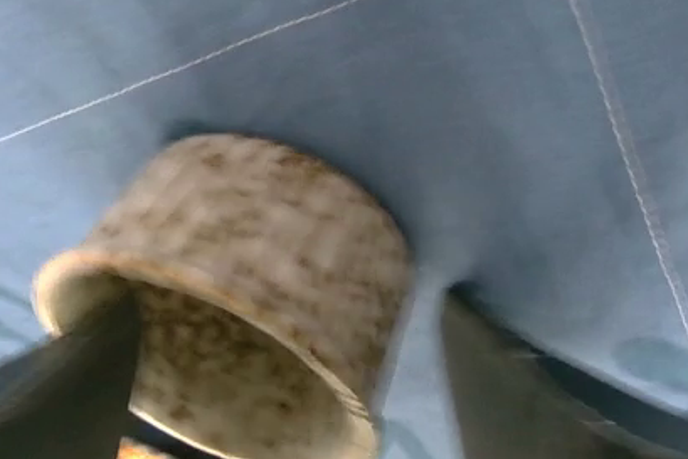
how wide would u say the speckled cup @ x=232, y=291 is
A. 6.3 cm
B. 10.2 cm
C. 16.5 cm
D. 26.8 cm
A
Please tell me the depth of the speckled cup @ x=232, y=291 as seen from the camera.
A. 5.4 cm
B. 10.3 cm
B
